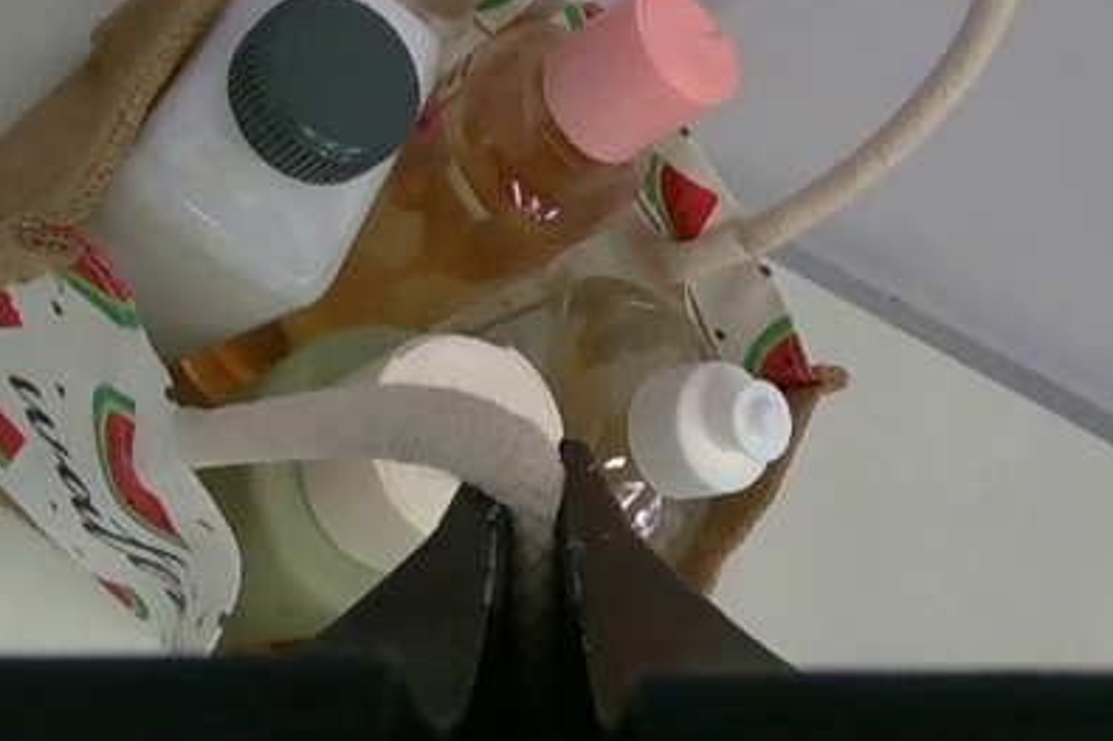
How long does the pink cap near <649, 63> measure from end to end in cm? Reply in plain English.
The estimated length of the pink cap near <649, 63> is 4.0 cm.
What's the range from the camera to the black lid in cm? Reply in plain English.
Seen from the camera, the black lid lies at a depth of 21.3 cm.
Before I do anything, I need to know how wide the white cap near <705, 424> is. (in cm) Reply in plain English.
A gripper closing on the white cap near <705, 424> needs an opening of about 3.8 cm.
